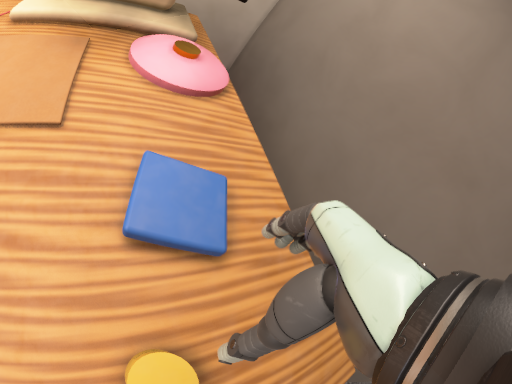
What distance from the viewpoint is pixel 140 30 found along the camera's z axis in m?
0.68

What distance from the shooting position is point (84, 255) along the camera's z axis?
0.28 metres

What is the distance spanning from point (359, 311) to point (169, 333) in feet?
1.12

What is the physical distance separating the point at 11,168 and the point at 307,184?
51.15 inches

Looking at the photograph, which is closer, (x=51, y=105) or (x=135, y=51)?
(x=51, y=105)

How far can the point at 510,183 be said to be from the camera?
0.51m

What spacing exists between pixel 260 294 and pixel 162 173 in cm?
30.3

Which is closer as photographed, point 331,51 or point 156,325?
point 156,325

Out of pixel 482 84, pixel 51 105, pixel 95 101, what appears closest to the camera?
pixel 51 105

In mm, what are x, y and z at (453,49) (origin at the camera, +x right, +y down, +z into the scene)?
(873, -630, 618)

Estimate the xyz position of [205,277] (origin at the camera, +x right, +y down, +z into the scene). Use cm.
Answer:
(-9.0, 15.3, 39.0)

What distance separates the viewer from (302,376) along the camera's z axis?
36.7 centimetres

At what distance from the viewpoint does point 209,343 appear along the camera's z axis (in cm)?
32.4

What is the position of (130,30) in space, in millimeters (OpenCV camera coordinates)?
(-495, -638, 666)

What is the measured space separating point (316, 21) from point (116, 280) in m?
1.63

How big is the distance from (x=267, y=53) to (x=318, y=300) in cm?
181.6

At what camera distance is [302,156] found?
1341mm

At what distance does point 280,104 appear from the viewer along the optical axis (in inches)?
57.55

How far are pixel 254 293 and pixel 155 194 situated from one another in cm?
26.5

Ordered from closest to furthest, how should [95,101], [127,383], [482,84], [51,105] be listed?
[127,383], [51,105], [95,101], [482,84]

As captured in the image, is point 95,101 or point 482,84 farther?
point 482,84

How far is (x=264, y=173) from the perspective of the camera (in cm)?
64.1

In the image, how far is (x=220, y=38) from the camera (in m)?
1.60
